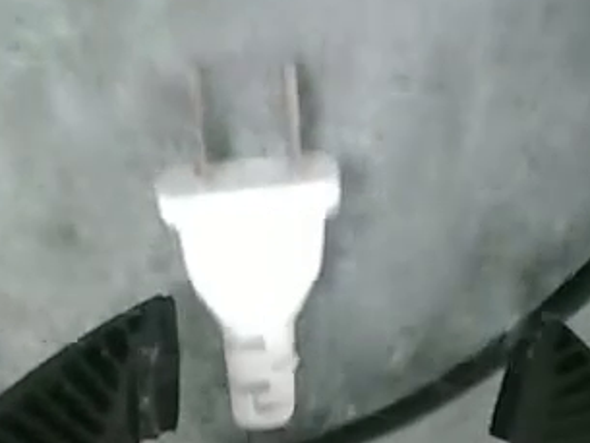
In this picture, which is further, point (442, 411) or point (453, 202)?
point (442, 411)

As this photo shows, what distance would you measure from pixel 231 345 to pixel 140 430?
2.2 centimetres

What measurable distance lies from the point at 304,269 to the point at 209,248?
15 millimetres

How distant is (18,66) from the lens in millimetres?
114

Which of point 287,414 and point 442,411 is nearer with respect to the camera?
point 287,414

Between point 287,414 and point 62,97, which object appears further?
point 287,414

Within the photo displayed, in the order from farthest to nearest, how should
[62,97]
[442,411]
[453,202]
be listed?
[442,411] > [453,202] > [62,97]

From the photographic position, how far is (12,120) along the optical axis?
0.386 feet

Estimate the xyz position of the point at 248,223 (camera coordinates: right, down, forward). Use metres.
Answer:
(-0.006, 0.000, 0.121)

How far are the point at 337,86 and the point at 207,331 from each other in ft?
0.15

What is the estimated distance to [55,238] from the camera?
5.03 inches

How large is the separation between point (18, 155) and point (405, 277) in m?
0.06

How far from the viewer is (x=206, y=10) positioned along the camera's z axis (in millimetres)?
116

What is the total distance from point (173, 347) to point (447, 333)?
0.174ft

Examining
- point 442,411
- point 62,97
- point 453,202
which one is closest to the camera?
point 62,97

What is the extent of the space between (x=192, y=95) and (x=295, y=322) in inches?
1.73

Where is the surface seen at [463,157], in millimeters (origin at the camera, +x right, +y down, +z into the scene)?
(26, -10, 135)

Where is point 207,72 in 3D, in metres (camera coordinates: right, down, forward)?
(-0.012, -0.021, 0.120)

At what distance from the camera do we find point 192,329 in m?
0.14

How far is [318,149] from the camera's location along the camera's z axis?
5.09 inches

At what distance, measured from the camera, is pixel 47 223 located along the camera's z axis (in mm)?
126

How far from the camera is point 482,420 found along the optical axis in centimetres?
16.3

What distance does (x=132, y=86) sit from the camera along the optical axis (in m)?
0.12
